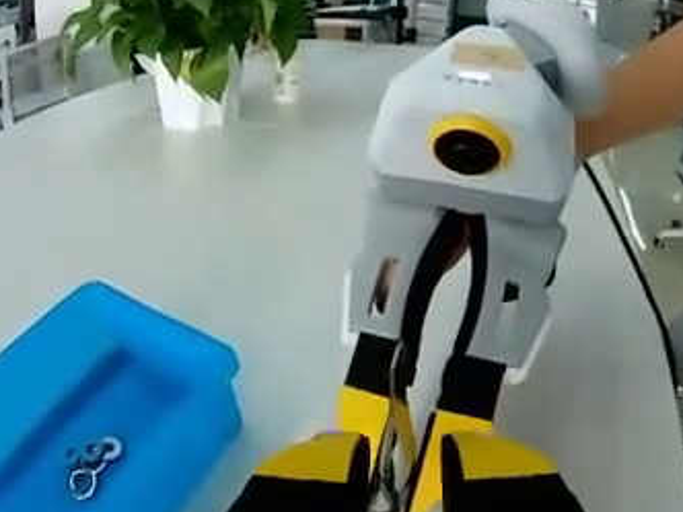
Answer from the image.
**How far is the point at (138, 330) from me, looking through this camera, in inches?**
Looks like 8.9 in.

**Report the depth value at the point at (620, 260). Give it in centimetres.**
Close to 34.0 cm.

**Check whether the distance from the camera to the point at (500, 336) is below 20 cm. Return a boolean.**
true

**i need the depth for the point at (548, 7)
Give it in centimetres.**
12.6 cm or so.

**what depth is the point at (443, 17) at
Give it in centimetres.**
It's about 507.2 cm away.

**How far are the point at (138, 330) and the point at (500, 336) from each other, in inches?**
About 7.4 in.

